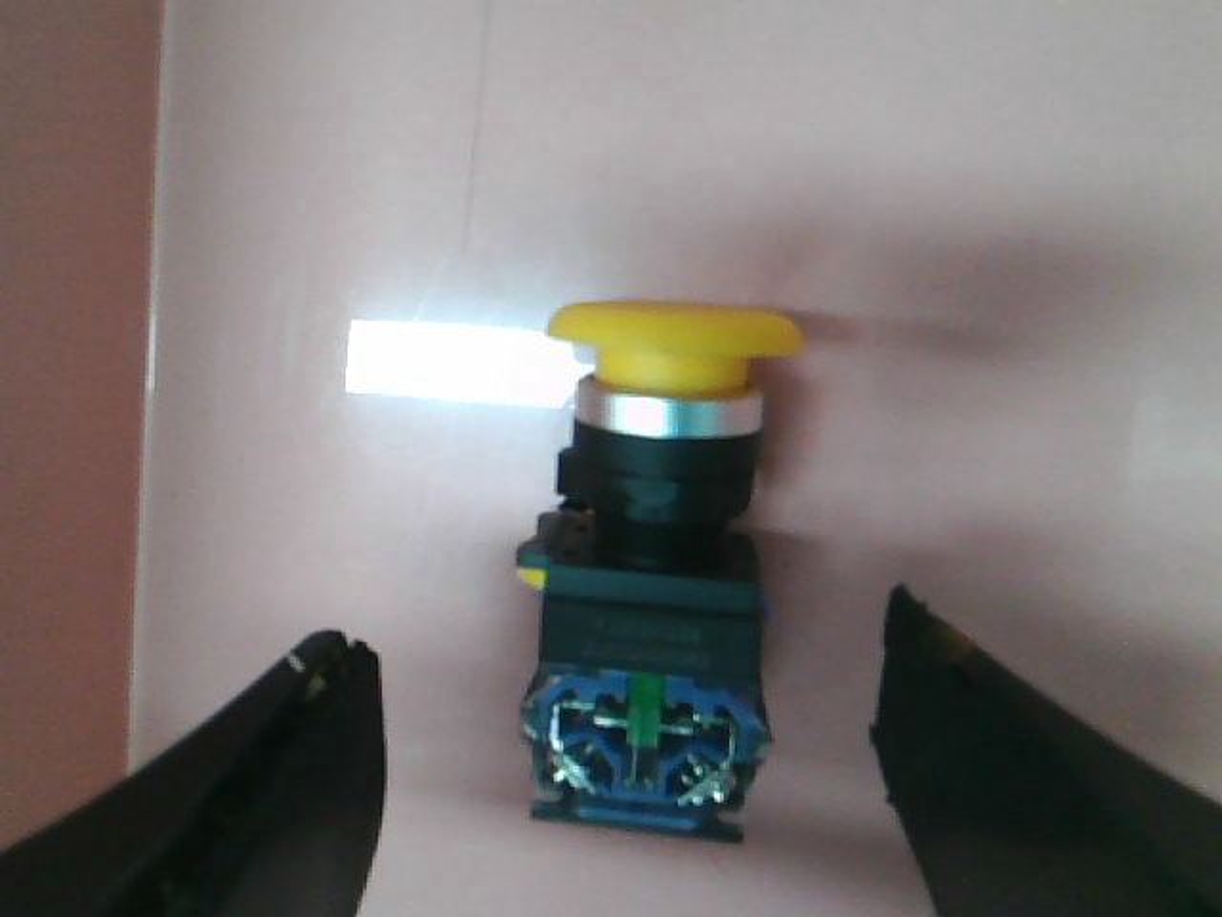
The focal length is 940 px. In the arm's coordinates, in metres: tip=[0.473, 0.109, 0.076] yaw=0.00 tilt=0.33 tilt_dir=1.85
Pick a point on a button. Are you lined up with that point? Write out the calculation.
Button: pixel (653, 574)
Where the gripper would land: (640, 652)
Offset right in the picture: about 0.002 m
Offset up in the picture: about 0.012 m
Picture right, in the arm's axes = (cos(yaw), sin(yaw)) = (cos(0.00), sin(0.00)) = (1.000, 0.000)
Picture up, in the arm's axes = (-sin(yaw), cos(yaw)) = (0.000, 1.000)
Move = offset right * picture right + offset up * picture up = 0.002 * (1.000, 0.000) + 0.012 * (0.000, 1.000) = (0.002, 0.012) m
Goal = tip + move = (0.473, 0.109) + (0.002, 0.012) = (0.475, 0.121) m
Distance to move = sqrt(0.002^2 + 0.012^2) = 0.012 m
Lined up (within 0.02 m)? 0.012 < 0.02, so yes
